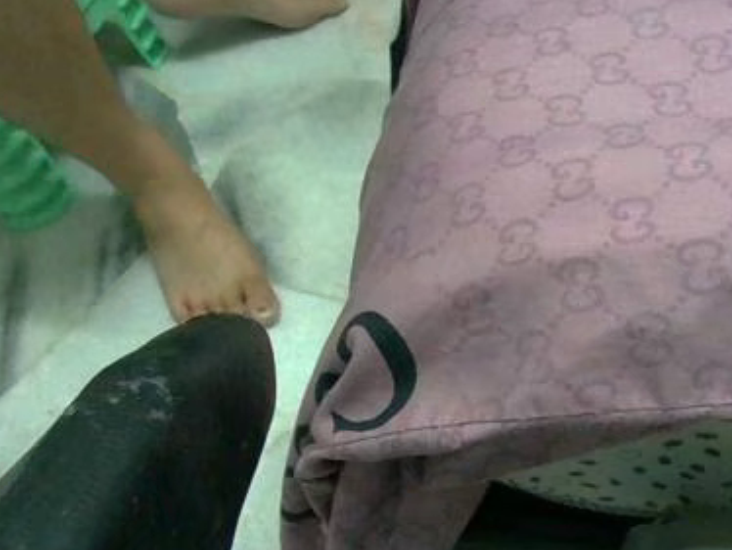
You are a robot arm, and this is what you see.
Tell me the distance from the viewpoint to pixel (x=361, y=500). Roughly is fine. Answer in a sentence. Its depth is about 0.31 meters.
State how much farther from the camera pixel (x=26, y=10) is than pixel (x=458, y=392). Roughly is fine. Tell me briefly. 0.34 meters more distance.
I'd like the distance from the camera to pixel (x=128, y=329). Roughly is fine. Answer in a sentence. The camera is 0.82 meters from pixel (x=128, y=329).
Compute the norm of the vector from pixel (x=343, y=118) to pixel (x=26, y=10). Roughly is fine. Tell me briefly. Around 0.39 meters.
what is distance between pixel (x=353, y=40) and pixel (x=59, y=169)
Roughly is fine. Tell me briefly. Roughly 0.37 meters.
